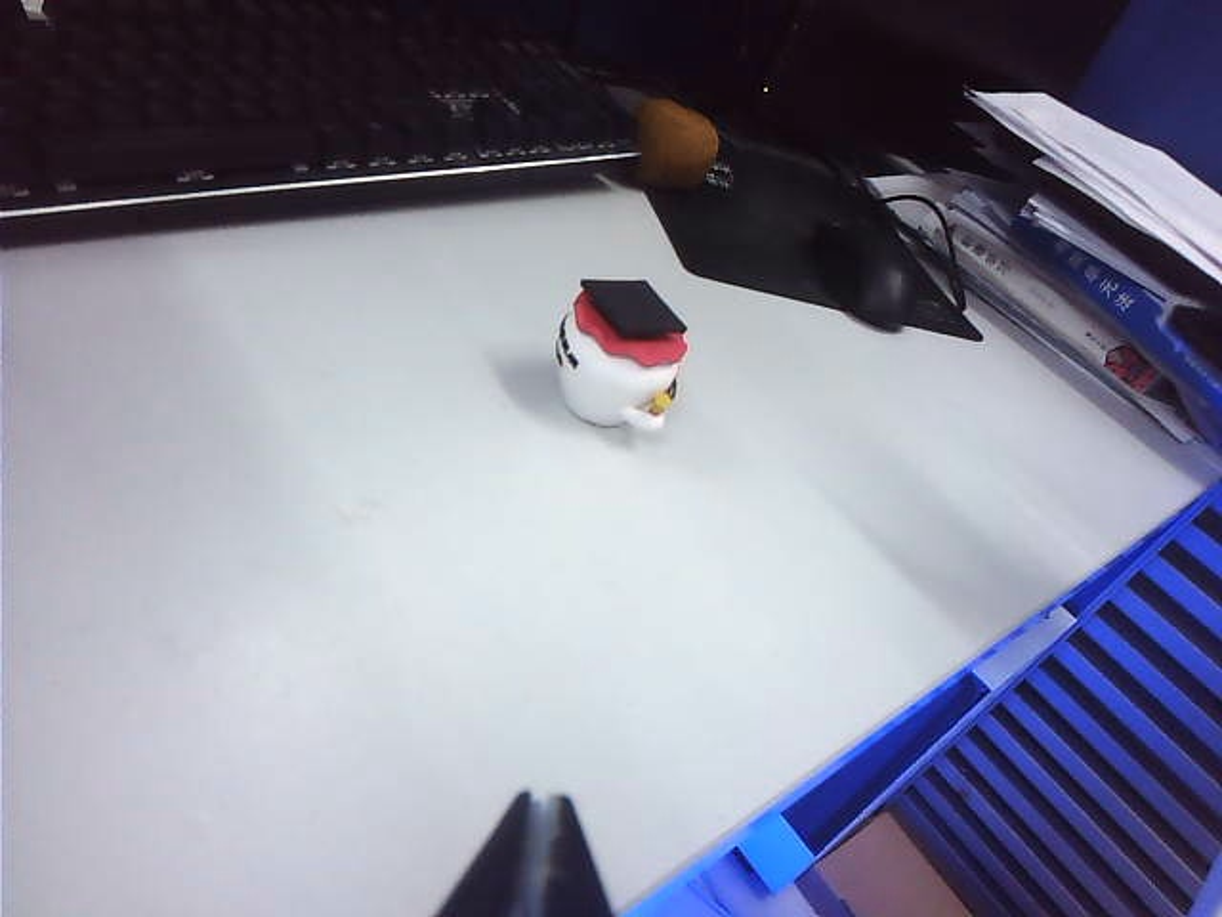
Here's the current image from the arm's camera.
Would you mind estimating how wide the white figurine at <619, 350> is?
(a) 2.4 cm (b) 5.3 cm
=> (b) 5.3 cm
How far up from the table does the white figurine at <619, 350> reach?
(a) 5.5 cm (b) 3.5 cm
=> (a) 5.5 cm
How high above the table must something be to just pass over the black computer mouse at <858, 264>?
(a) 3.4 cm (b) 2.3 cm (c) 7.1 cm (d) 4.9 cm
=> (a) 3.4 cm
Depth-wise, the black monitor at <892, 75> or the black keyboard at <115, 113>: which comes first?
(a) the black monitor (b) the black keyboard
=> (b) the black keyboard
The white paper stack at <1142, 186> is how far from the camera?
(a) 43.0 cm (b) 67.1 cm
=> (b) 67.1 cm
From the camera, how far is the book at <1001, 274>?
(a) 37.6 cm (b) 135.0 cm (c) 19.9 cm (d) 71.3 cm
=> (d) 71.3 cm
